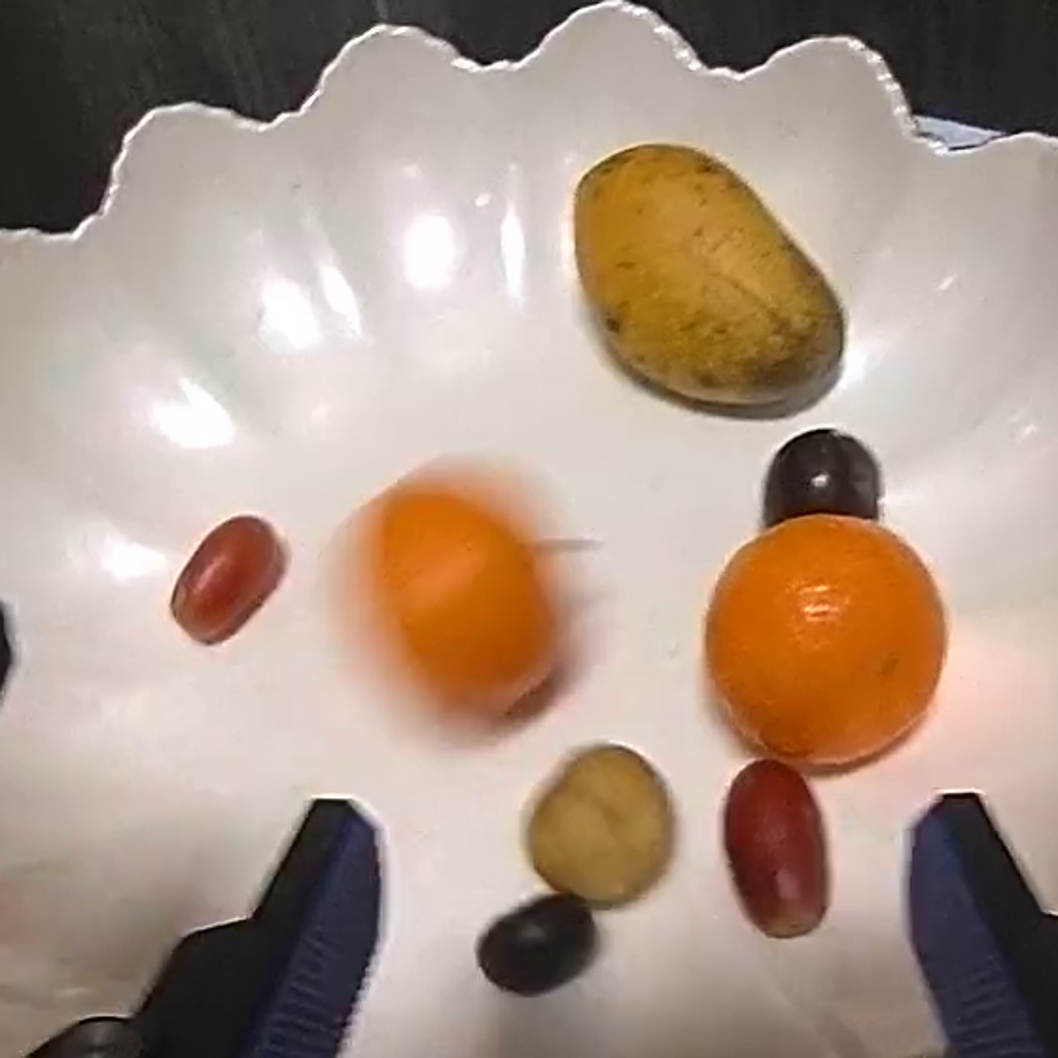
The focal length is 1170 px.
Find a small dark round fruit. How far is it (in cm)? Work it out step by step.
Pixel: (818, 470)
Opposite edges: (764, 478), (878, 472)
Apparent size = √((878 - 764)² + (478 - 472)²) = 114 px
Physical size ≈ 2.3 cm
Depth = focal length · physical size / apparent size = 1170 · 2.3 / 114 = 23.6 cm
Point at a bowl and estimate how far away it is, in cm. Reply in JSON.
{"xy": [335, 299], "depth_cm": 29.6}
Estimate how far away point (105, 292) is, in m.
0.267
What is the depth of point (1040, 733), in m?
0.200
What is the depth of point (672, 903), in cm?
20.3
